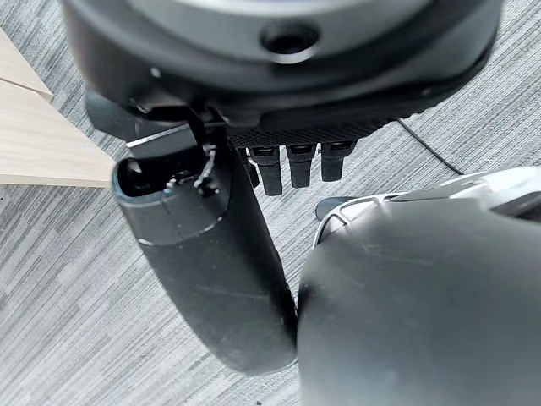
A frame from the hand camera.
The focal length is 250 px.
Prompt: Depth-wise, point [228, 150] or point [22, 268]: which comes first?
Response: Point [228, 150].

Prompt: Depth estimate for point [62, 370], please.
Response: 32in.

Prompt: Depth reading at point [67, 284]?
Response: 31in.

